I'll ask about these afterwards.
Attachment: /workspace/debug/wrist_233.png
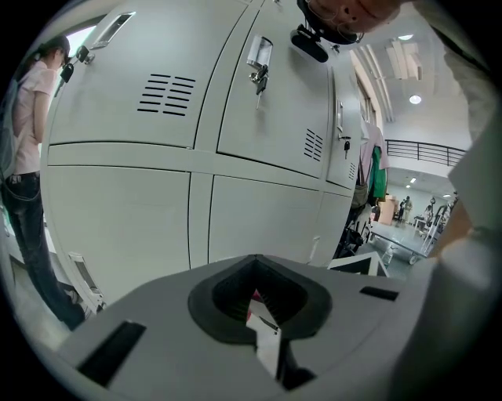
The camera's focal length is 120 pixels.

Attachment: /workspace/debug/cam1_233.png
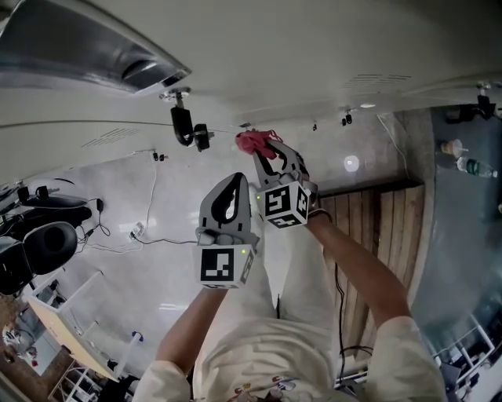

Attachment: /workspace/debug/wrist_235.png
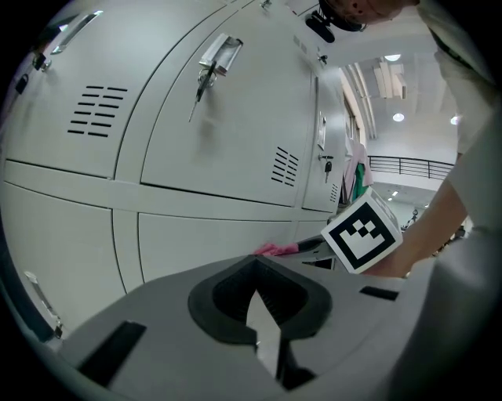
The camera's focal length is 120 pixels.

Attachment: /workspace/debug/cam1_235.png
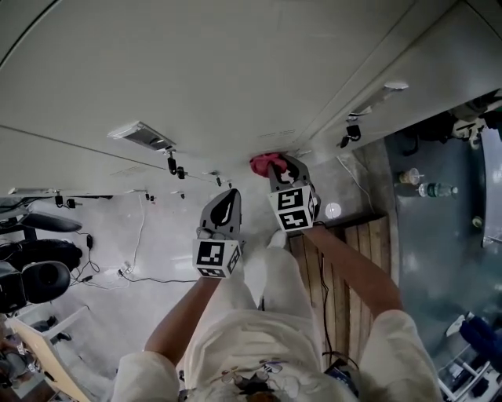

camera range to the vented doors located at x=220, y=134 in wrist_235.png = 13.6 cm
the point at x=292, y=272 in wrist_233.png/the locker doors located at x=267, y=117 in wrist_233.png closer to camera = the point at x=292, y=272 in wrist_233.png
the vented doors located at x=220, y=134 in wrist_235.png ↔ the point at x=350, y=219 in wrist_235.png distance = 18.0 cm
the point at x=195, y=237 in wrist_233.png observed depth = 16.6 cm
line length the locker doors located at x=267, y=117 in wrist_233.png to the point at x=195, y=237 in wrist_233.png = 22.5 cm
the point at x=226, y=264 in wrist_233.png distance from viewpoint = 8.8 cm
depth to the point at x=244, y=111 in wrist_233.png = 15.5 cm
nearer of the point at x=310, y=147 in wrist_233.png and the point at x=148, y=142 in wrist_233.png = the point at x=148, y=142 in wrist_233.png
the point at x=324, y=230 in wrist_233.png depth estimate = 36.7 cm
